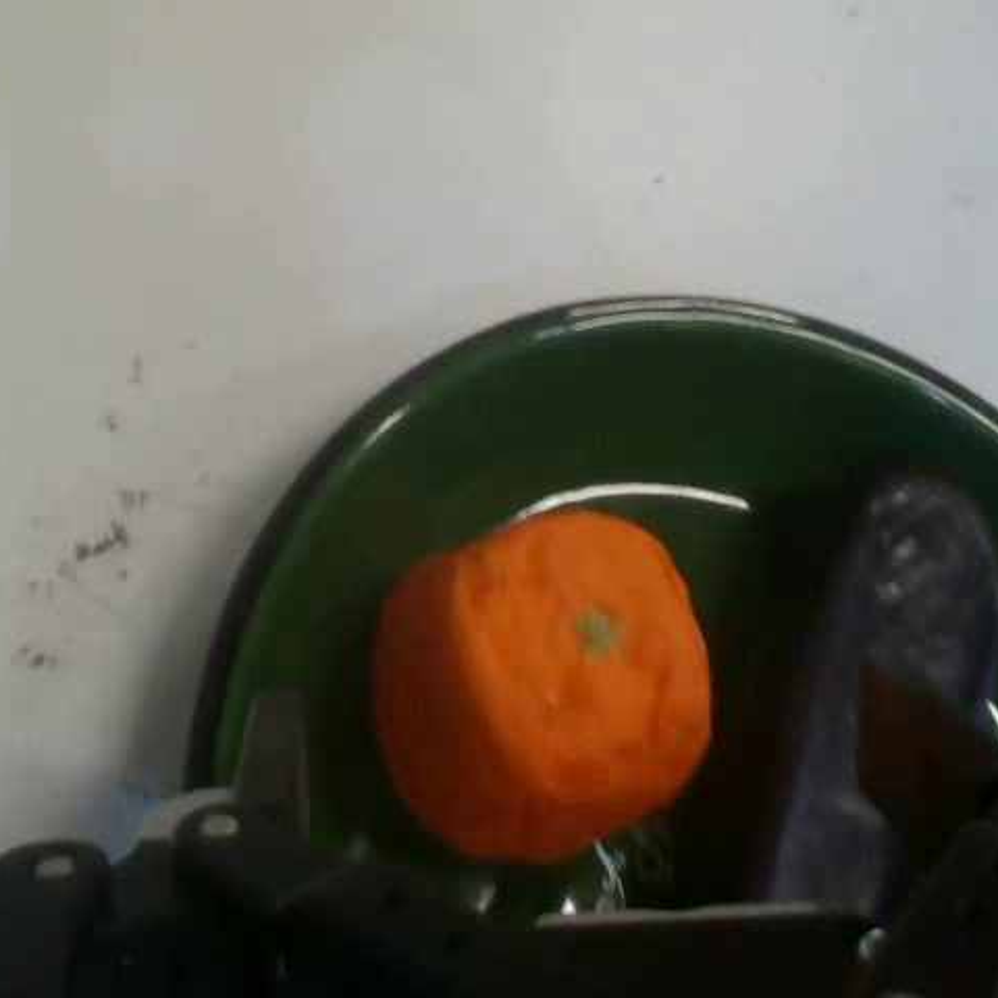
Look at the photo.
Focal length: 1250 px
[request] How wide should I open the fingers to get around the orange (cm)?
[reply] 6.5 cm.
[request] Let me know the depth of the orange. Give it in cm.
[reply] 22.2 cm.
